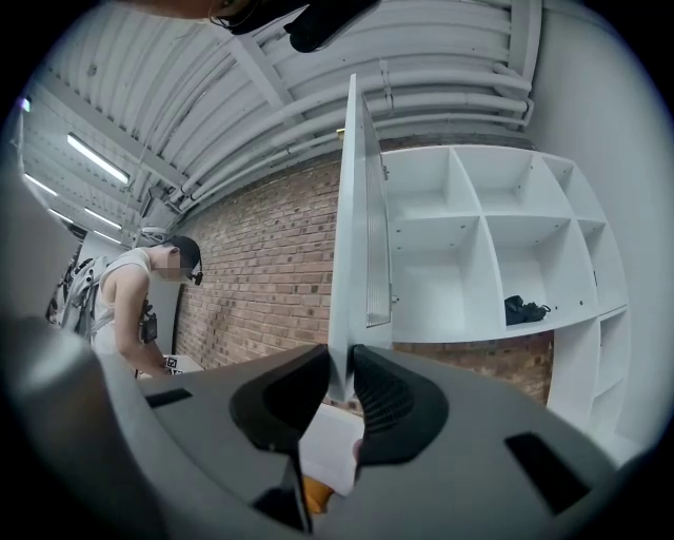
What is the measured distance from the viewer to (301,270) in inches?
34.09

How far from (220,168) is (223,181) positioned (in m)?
0.474

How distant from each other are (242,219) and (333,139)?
1.032 m

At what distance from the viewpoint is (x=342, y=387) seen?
3.91 inches

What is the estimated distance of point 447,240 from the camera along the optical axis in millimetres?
498

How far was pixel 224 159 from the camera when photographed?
1422mm

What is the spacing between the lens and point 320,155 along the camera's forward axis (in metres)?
1.175

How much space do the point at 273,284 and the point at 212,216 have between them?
58.40 inches

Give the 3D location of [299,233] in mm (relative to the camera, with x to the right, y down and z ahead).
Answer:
(-253, -219, 954)

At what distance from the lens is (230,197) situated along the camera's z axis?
151.5 cm

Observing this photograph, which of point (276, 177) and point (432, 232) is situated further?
point (276, 177)

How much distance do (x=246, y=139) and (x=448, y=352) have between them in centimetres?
184.1

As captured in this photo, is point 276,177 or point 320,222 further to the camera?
point 276,177

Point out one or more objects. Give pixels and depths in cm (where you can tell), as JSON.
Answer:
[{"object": "white cabinet door", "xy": [353, 211], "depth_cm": 12.5}, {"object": "brick wall", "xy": [263, 264], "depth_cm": 98.5}, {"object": "open white shelving", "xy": [495, 243]}]

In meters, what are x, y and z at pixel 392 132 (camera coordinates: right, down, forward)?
(0.395, -1.045, 0.968)

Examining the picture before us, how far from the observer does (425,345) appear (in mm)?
563

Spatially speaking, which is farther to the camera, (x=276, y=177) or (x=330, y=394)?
(x=276, y=177)

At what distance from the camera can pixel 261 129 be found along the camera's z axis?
0.880 m
